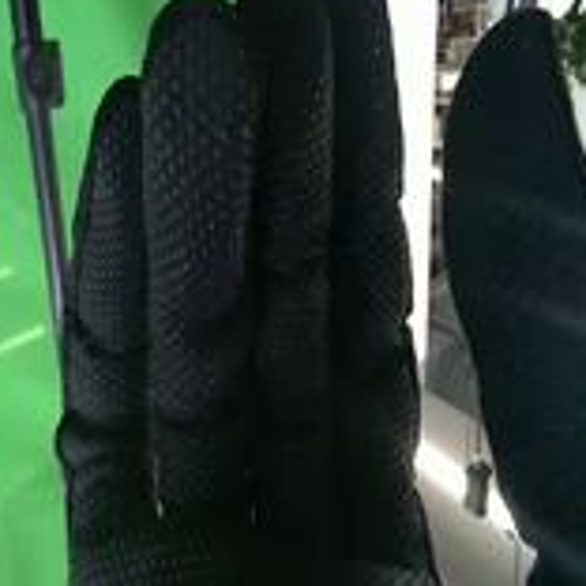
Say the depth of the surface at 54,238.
351 millimeters from the camera.
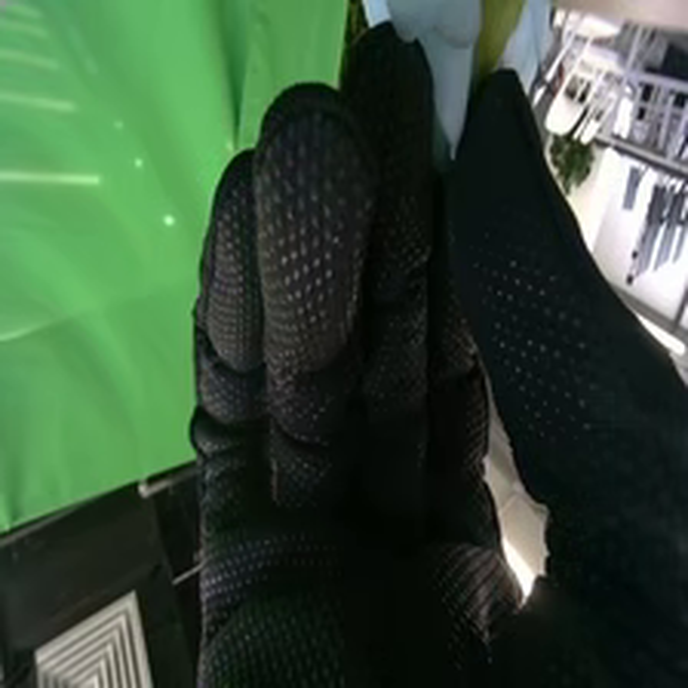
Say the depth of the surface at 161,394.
1164 millimeters from the camera.
